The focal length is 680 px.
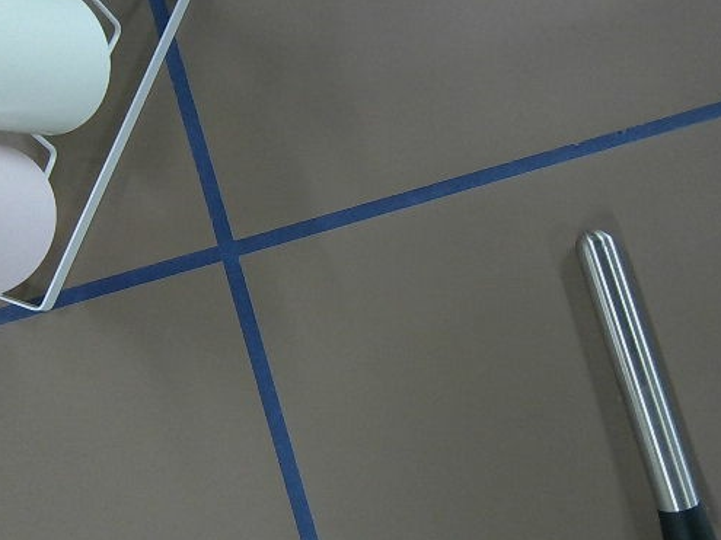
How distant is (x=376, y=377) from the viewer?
1.381 ft

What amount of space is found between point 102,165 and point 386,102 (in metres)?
0.18

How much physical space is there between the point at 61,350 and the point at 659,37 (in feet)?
1.42

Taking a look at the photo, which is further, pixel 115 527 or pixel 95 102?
pixel 115 527

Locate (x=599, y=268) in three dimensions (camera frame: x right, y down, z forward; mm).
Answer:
(150, -1, 421)

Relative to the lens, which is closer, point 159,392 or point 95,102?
point 95,102

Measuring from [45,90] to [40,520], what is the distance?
0.820 feet

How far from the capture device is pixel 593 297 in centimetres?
42.3

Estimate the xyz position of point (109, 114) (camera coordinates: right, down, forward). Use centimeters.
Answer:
(-15.6, -9.7, 42.4)

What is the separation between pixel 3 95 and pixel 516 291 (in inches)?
11.83

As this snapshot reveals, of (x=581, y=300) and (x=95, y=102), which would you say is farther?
(x=581, y=300)

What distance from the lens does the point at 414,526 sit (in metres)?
0.41

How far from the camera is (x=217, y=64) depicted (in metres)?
0.43

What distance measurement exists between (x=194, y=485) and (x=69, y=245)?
162mm

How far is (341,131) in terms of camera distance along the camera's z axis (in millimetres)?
432

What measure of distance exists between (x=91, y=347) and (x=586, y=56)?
1.203 feet

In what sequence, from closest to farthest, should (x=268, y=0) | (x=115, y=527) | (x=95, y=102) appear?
(x=95, y=102), (x=115, y=527), (x=268, y=0)

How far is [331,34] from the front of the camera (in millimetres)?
436

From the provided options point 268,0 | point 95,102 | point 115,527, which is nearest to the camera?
point 95,102

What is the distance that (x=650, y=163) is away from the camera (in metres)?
0.44

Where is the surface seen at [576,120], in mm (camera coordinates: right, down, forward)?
(142, -99, 440)

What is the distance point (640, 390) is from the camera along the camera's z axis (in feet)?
1.36

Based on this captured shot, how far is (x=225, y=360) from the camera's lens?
0.42m
